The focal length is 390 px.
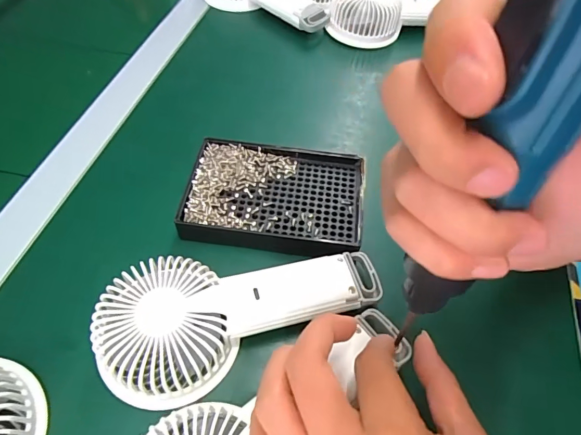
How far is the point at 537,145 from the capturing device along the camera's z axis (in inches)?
4.45

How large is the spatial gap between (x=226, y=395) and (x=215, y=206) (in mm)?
134

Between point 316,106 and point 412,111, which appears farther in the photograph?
point 316,106

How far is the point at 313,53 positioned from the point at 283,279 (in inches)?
11.84

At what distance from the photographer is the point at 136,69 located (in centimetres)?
40.8

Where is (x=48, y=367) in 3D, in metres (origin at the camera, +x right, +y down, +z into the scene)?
(-0.153, 0.095, 0.245)

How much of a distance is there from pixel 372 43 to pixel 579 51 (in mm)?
387

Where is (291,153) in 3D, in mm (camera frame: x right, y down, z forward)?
(1, -55, 334)

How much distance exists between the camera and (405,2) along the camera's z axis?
17.88 inches

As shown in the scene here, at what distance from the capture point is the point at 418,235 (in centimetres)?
13.9

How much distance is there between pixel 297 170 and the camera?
0.327 meters

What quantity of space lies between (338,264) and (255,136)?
0.537ft

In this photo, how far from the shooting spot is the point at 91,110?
1.214ft

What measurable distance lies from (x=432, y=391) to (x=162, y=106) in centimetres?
33.2

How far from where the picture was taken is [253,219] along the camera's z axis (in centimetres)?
29.8

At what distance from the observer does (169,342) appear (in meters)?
0.219

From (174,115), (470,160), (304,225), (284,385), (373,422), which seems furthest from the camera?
(174,115)

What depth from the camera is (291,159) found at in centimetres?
33.1

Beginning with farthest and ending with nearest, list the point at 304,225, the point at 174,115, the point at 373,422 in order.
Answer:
the point at 174,115 → the point at 304,225 → the point at 373,422

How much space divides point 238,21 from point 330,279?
36.7 centimetres

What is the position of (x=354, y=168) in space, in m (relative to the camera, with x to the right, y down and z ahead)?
(0.054, -0.041, 0.329)

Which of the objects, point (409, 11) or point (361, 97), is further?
point (409, 11)
